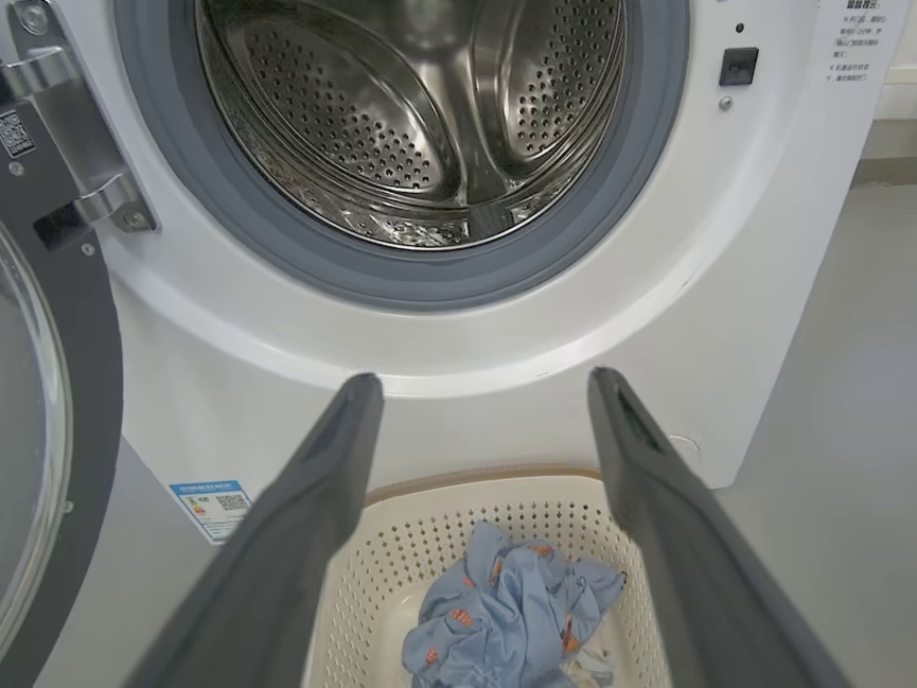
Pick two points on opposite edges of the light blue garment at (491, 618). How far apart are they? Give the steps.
Physical size ≈ 12.3 cm
Endpoints: (427, 592), (574, 653)
Size in the image = √((574 − 427)² + (653 − 592)²) = 159 px
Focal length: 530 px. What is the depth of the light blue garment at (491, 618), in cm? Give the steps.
Depth = focal length × physical size / size in the image = 530 × 12.3 / 159 = 41.0 cm
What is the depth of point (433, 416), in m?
0.449
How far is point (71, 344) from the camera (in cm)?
27.3
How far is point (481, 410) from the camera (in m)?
0.452
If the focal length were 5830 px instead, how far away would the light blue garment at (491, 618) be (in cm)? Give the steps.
Depth = focal length × physical size / size in the image = 5830 × 12.3 / 159 = 451.0 cm
